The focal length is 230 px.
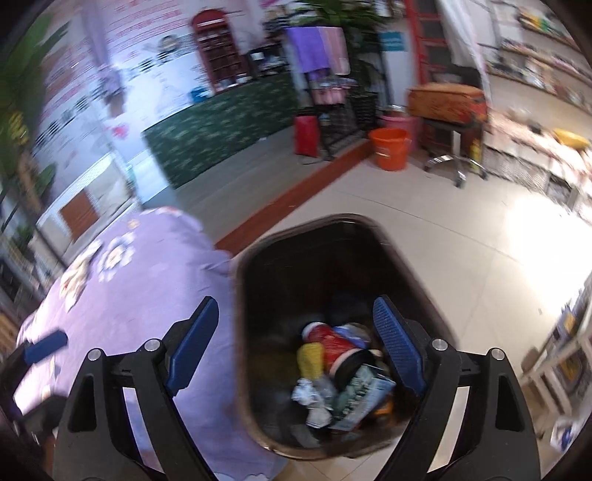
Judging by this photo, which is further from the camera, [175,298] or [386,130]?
[386,130]

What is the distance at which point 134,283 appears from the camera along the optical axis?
28.1cm

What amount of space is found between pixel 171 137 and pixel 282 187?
1.42m

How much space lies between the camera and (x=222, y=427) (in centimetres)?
15.6

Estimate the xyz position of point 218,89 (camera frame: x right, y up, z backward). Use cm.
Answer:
(-95.0, 180.0, -218.2)

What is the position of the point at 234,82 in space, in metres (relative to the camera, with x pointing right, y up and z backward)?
(-0.784, 1.944, -2.254)

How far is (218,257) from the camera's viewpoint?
0.33 metres

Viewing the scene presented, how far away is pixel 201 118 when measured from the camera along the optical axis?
197.2 cm

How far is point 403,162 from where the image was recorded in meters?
1.45

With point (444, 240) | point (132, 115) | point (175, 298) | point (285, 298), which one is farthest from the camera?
point (132, 115)

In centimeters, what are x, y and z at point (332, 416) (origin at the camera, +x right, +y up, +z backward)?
(5.4, -27.4, -27.3)

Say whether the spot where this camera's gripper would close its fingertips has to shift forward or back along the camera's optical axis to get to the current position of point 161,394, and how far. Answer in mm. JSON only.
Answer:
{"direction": "back", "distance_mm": 82}

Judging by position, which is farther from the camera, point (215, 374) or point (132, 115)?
point (132, 115)

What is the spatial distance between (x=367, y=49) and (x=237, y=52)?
1.66 m

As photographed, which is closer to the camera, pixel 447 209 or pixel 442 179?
pixel 447 209

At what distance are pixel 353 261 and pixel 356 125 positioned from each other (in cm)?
173.3

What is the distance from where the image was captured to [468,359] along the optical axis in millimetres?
61

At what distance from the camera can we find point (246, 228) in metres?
1.28

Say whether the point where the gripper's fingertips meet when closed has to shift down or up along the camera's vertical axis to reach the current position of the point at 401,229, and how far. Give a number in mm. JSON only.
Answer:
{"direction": "up", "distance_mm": 85}

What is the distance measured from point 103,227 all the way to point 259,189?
1153mm

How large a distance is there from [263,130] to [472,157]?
2184 mm

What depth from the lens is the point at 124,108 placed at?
1.66 meters

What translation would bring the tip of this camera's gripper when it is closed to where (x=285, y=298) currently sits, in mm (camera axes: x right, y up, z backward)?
(-22, -69, -268)

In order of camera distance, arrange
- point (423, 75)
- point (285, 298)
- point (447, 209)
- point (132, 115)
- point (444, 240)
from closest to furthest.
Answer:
point (285, 298)
point (444, 240)
point (447, 209)
point (423, 75)
point (132, 115)

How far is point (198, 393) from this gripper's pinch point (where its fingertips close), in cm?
15.2

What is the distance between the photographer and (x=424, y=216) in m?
1.09

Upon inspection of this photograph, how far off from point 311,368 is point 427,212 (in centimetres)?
108.6
